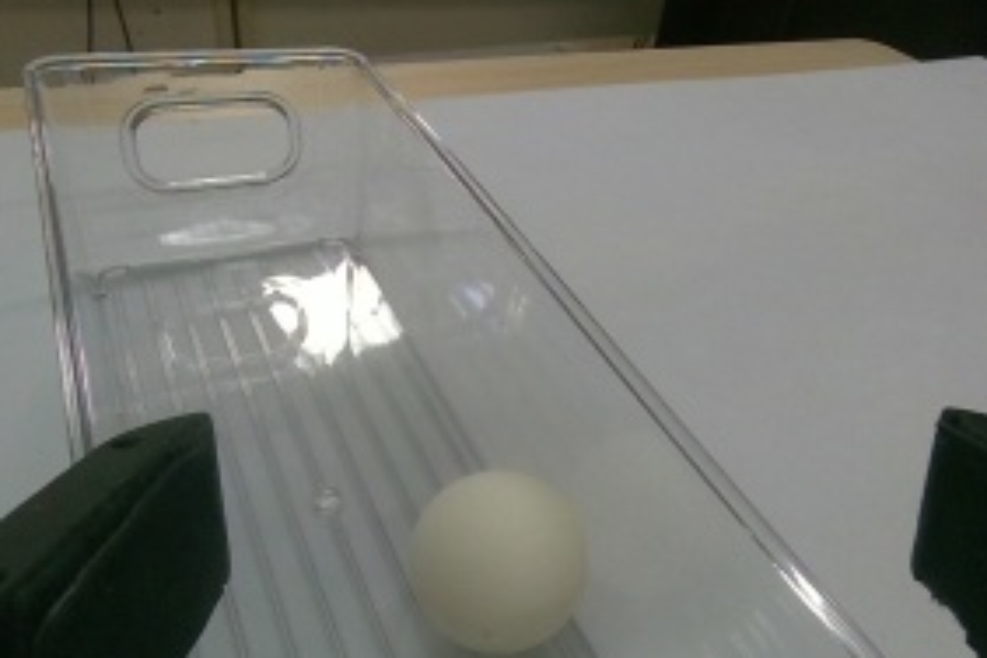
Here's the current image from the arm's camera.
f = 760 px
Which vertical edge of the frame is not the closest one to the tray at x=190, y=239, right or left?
right
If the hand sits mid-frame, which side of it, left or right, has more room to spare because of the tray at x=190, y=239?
right
